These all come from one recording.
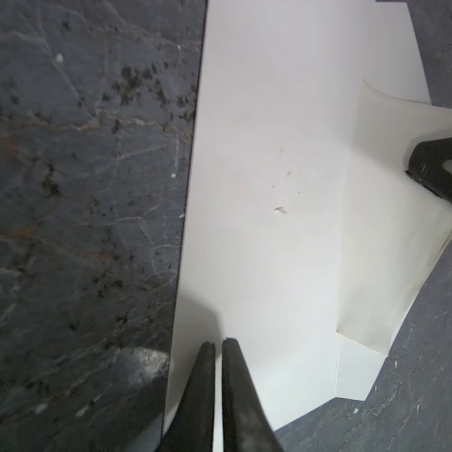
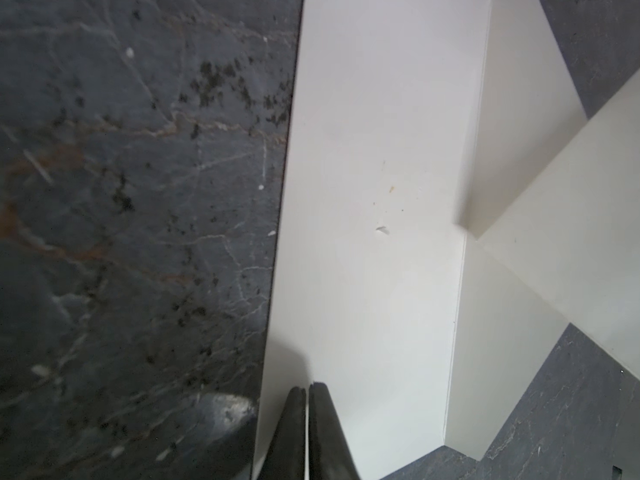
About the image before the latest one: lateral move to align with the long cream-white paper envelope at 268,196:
right: 0.02 metres
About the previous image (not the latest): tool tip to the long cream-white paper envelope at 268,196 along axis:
0.04 metres
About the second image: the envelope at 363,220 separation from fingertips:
0.06 metres
